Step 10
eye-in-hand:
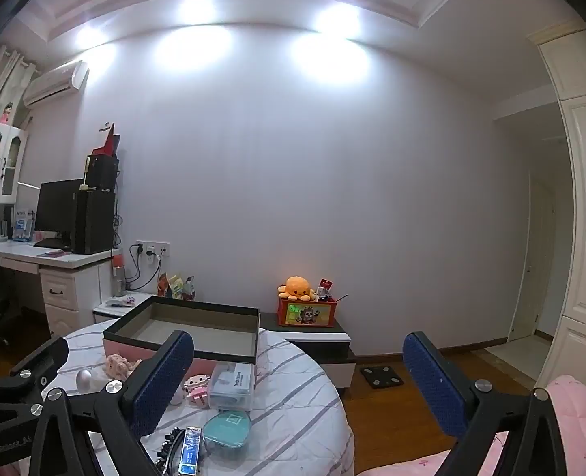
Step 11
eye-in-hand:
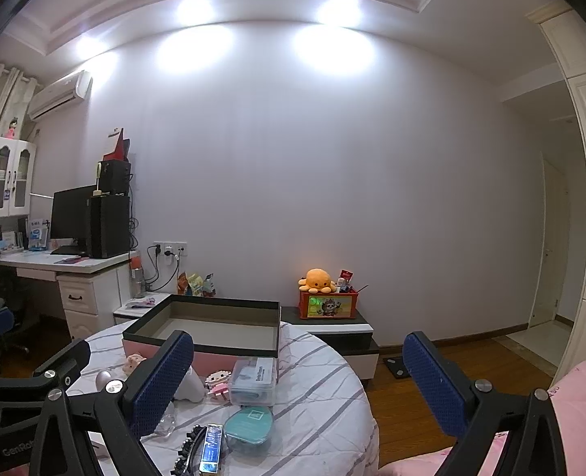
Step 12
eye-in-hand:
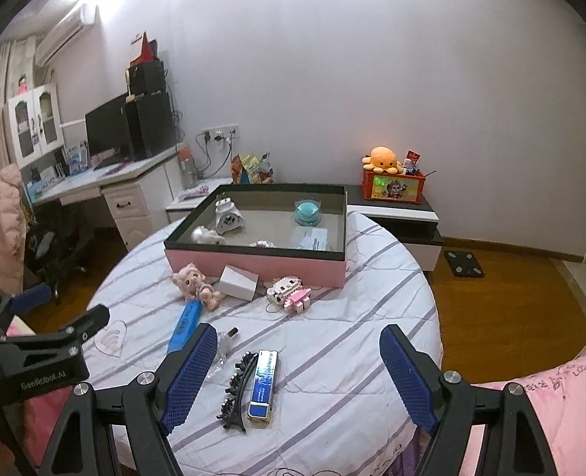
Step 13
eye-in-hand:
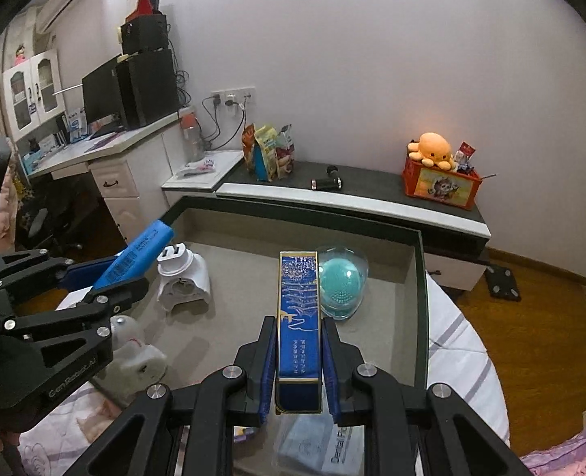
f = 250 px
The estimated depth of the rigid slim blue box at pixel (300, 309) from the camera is 0.11 m.
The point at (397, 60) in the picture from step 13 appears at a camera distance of 0.80 m.
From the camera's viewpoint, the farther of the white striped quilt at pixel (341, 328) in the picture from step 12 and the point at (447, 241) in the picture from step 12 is the point at (447, 241) in the picture from step 12.
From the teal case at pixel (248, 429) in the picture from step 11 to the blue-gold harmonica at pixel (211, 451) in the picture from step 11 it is 0.05 m.
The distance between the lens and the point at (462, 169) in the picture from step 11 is 1.61 m.
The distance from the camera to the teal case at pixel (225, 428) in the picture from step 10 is 0.21 m.
